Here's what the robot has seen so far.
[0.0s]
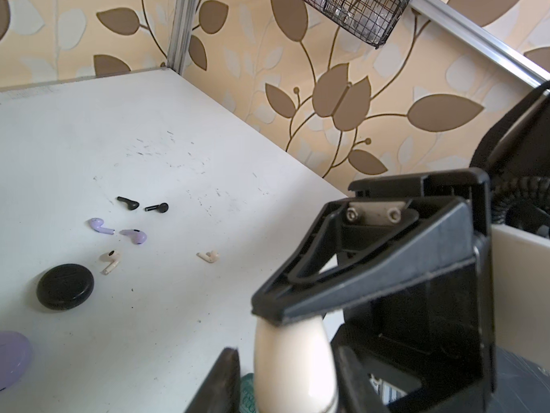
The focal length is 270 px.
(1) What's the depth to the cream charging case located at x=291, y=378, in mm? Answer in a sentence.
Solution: It's 65 mm away.
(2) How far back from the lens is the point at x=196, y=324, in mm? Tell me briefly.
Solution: Maybe 346 mm.
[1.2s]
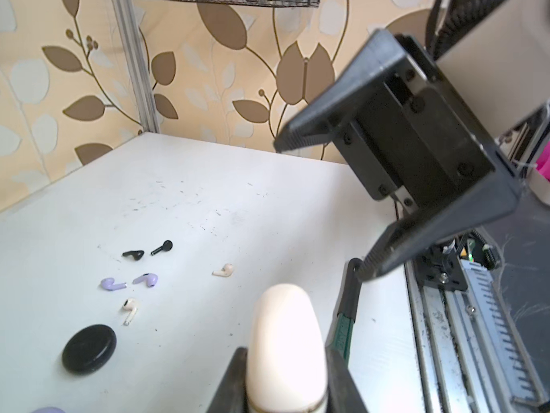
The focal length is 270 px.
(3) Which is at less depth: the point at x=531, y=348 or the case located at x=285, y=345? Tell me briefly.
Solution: Closer: the case located at x=285, y=345
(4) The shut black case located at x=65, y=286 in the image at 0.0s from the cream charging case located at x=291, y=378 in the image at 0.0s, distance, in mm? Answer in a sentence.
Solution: That's roughly 330 mm.
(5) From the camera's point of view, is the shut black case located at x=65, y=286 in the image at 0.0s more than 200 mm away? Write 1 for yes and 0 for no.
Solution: 1
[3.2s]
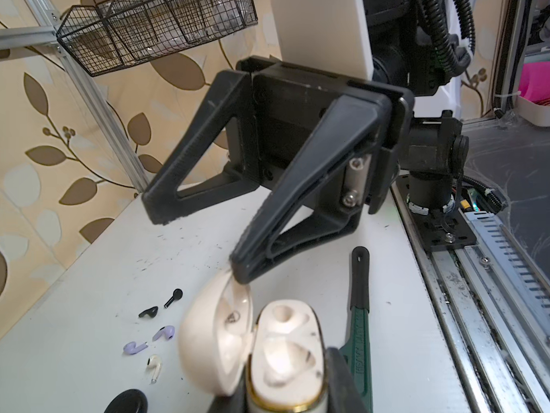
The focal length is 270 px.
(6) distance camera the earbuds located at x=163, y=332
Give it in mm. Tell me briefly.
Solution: Close to 390 mm.
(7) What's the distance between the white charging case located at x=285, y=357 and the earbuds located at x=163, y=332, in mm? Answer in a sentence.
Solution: That's roughly 379 mm.
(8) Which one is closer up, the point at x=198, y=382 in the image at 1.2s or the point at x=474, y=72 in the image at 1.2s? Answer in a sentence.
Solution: The point at x=474, y=72 in the image at 1.2s is closest.
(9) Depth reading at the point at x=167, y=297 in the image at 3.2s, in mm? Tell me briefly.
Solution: About 457 mm from the camera.
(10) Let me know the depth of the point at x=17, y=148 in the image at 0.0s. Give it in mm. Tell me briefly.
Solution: Roughly 412 mm.
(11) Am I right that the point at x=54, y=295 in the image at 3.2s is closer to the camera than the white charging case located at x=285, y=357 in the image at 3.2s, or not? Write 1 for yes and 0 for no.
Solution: 0
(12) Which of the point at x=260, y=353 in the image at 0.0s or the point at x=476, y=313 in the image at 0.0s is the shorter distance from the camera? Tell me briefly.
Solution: Looks like the point at x=260, y=353 in the image at 0.0s.
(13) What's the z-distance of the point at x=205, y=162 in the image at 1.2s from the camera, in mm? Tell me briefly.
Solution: 677 mm from the camera.
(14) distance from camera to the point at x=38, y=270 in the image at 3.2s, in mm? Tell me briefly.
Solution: 589 mm from the camera.
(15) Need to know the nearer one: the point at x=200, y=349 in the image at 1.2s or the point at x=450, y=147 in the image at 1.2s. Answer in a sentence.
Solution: That would be the point at x=450, y=147 in the image at 1.2s.
